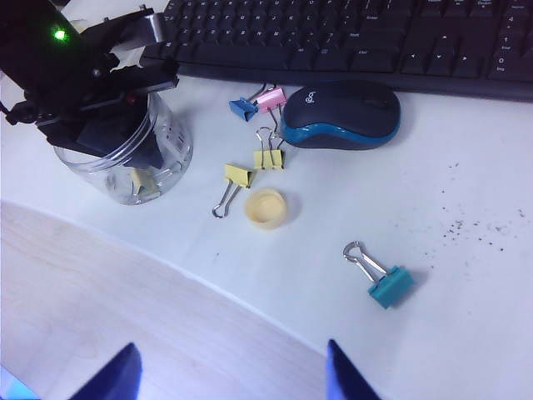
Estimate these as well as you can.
Lining up the fingers on the black keyboard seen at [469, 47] means moving them 6.2 inches to the right and 1.1 inches up.
The clip seen at [395, 282] lies to the gripper's right.
The forward distance from the fingertips along the approach axis to the black keyboard is 10.0 inches.
The along-axis distance from the fingertips to the clip seen at [395, 282] works out to 4.5 inches.
